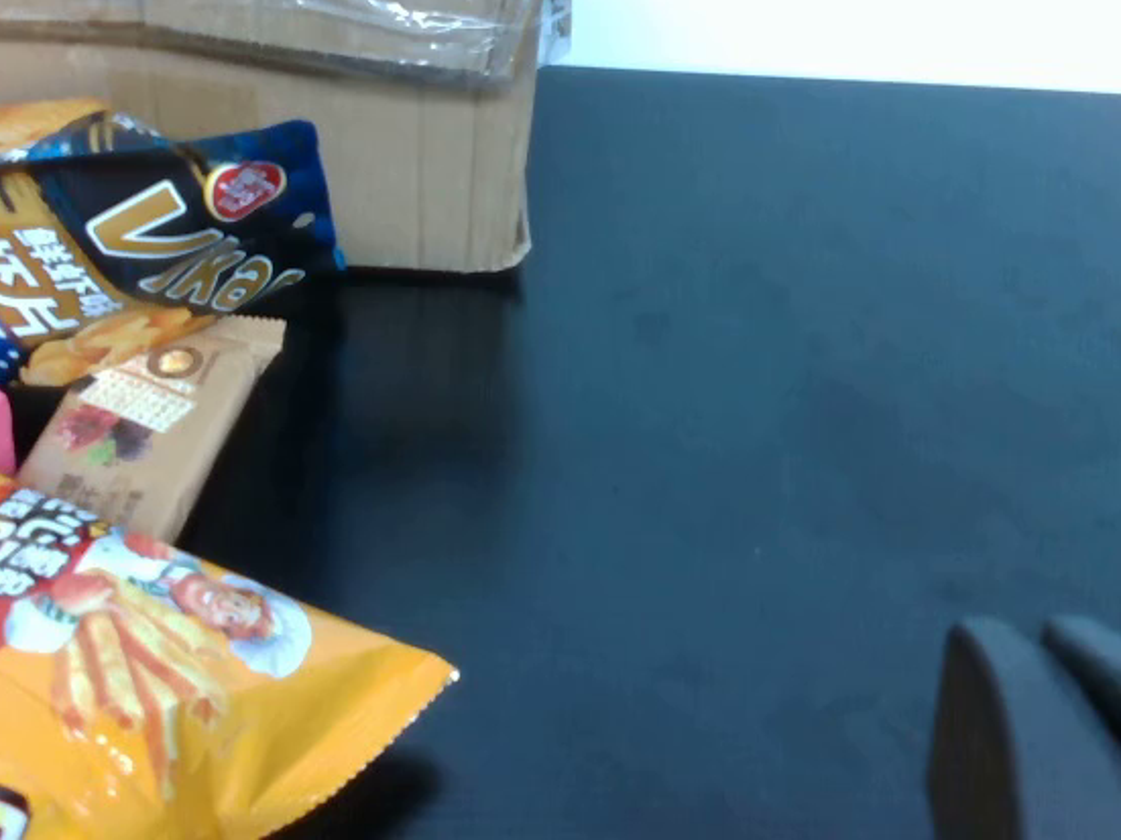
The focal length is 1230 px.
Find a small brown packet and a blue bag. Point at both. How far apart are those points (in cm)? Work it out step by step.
Small brown packet: pixel (147, 424), depth ~ 40.1 cm
Blue bag: pixel (139, 261), depth ~ 38.8 cm
Gap in the image plane ~ 5.1 cm
Depth gap = 40.1 - 38.8 = 1.3 cm
Distance = sqrt(gap in the image plane**2 + depth gap**2) = sqrt(5.1**2 + 1.3**2) = 5.3 cm
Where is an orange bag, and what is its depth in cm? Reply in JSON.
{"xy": [119, 660], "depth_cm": 27.8}
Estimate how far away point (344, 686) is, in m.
0.32
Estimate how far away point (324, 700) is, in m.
0.31
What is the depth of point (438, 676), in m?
0.34
